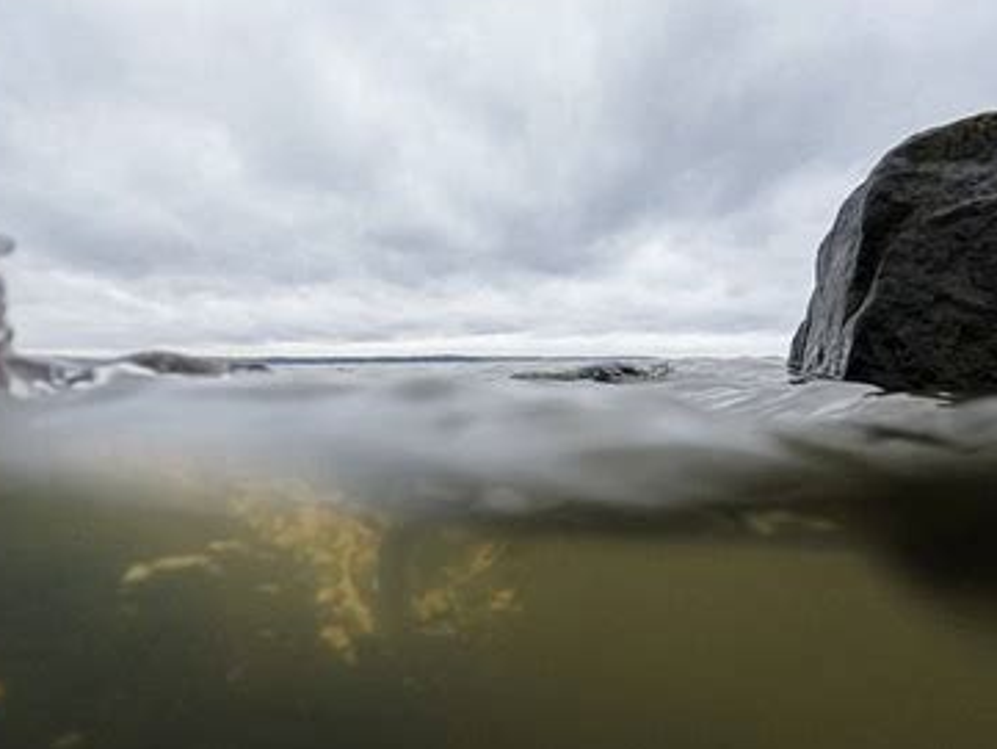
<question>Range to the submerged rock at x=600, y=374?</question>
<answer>2.07m</answer>
